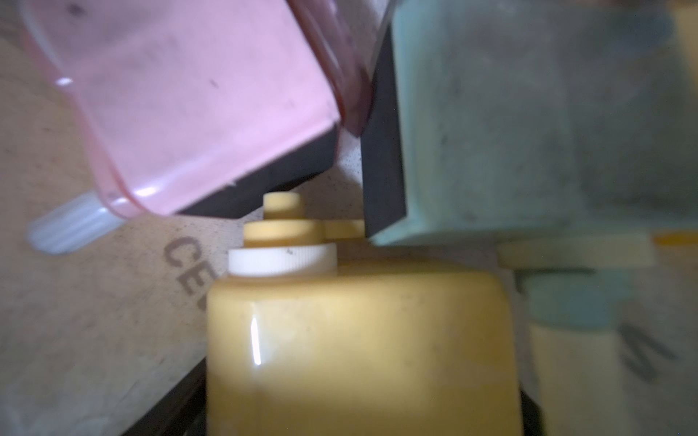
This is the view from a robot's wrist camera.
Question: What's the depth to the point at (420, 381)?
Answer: I'd estimate 5.5 cm.

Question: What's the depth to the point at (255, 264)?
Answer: I'd estimate 6.0 cm.

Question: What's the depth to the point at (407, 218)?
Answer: I'd estimate 5.4 cm.

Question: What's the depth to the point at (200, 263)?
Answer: I'd estimate 10.0 cm.

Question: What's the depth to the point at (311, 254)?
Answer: I'd estimate 6.2 cm.

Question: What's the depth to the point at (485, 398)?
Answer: I'd estimate 5.5 cm.

